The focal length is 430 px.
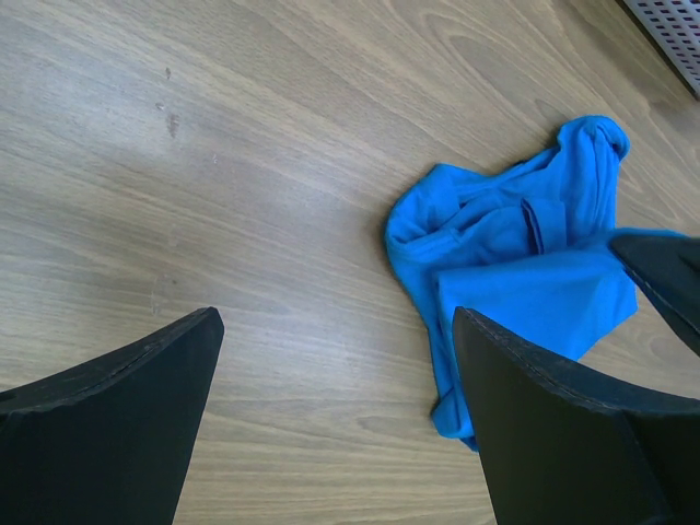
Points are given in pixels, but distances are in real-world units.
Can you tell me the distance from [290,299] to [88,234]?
0.391ft

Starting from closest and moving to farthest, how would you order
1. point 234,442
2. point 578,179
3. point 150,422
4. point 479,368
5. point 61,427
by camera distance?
point 61,427 → point 150,422 → point 479,368 → point 234,442 → point 578,179

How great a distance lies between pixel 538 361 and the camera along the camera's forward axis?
3.65 inches

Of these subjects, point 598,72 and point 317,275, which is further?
point 598,72

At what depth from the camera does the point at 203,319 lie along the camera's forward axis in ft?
0.435

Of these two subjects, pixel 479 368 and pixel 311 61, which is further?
pixel 311 61

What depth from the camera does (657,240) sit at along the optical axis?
0.255 metres

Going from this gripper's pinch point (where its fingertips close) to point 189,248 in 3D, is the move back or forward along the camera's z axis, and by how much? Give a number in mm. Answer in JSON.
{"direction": "forward", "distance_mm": 94}

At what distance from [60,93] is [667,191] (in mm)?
537

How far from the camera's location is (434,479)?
1.254ft

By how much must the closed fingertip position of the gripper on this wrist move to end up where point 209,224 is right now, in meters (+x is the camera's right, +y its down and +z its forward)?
(-0.077, -0.041, 0.096)

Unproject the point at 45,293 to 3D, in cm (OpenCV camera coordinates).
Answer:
(-15.7, 1.3, 21.6)

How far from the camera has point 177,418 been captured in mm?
113

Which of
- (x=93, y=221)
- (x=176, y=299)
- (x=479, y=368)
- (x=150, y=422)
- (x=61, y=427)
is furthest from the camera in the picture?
(x=176, y=299)

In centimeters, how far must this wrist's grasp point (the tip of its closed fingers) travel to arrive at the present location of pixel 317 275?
13.6

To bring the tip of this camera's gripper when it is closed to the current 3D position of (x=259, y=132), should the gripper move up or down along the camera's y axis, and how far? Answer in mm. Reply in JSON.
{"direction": "up", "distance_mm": 95}

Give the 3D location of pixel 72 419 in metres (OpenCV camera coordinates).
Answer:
(-0.047, 0.025, 0.071)

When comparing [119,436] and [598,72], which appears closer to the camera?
[119,436]

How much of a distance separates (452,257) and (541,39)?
18.8 centimetres

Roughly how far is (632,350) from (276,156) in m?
0.465

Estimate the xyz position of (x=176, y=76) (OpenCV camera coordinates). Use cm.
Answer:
(-9.2, -10.0, 22.1)

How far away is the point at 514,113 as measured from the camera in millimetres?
331

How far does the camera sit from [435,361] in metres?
0.342

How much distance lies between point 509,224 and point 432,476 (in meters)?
0.232

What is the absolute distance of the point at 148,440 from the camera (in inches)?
3.81

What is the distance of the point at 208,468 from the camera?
279mm

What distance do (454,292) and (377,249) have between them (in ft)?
0.200
